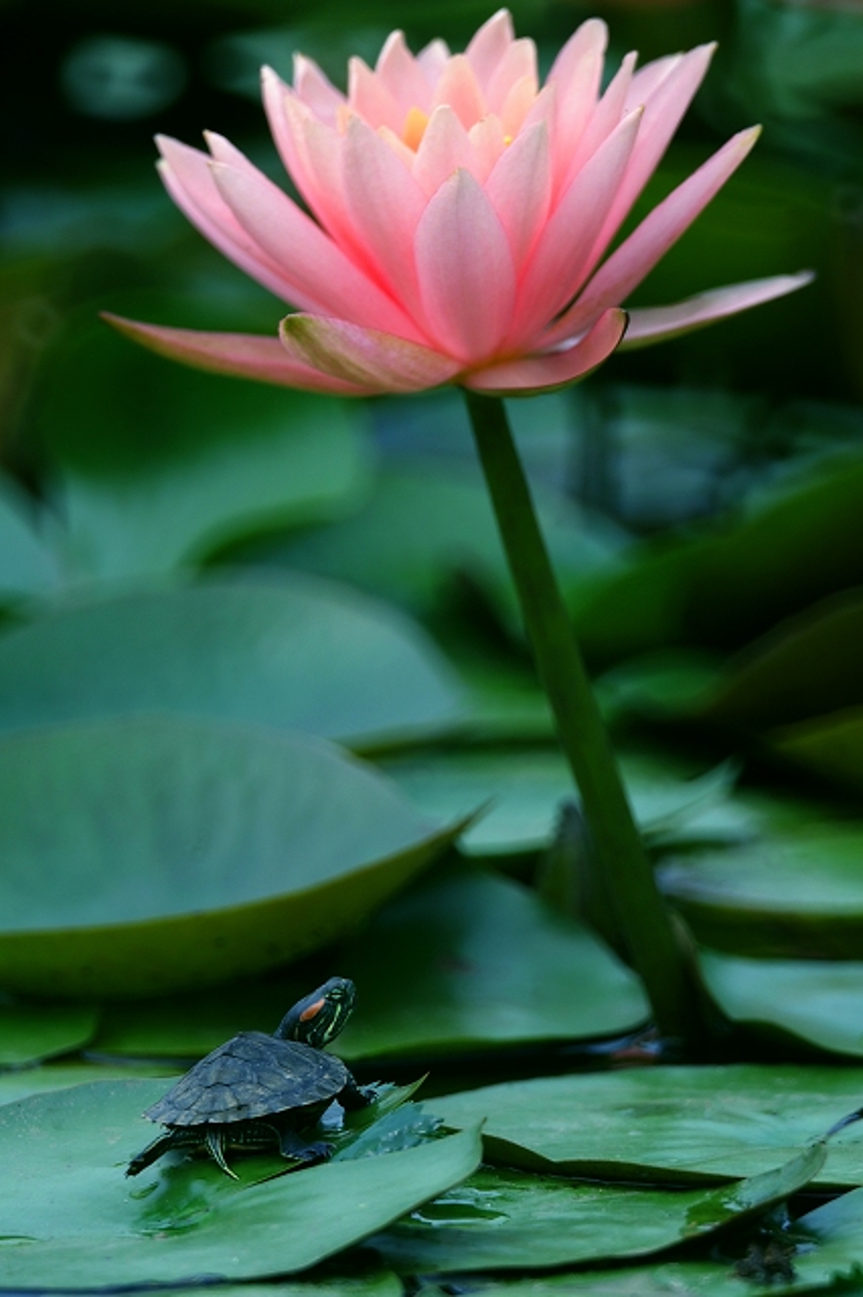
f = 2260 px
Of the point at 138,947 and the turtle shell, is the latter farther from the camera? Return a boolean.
False
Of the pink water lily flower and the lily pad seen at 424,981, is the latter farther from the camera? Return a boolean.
True
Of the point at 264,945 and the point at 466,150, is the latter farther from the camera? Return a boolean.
False
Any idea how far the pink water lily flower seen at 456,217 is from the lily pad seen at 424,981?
Around 17.4 cm, point to point.
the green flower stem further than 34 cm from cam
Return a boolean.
True
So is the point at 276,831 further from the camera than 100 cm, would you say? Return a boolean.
False
